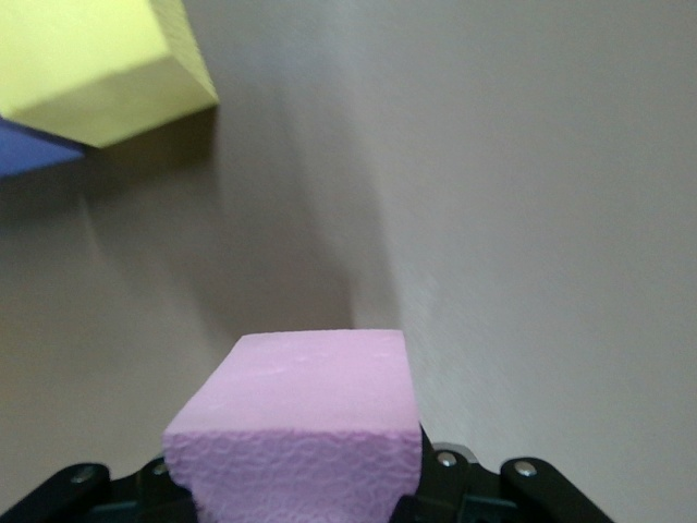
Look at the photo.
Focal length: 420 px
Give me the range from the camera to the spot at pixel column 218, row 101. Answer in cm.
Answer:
20.4 centimeters
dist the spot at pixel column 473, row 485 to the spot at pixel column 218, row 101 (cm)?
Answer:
19.2 centimeters
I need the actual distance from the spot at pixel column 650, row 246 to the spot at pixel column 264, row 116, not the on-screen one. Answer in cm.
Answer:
21.1 centimeters
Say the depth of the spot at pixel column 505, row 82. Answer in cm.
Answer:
20.9 centimeters
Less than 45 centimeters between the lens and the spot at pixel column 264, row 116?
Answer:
yes
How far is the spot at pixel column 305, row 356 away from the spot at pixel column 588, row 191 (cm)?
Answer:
17.2 centimeters
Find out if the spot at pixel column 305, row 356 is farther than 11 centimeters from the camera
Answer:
yes
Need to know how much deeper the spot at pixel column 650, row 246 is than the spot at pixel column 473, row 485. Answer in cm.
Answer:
11.2 centimeters
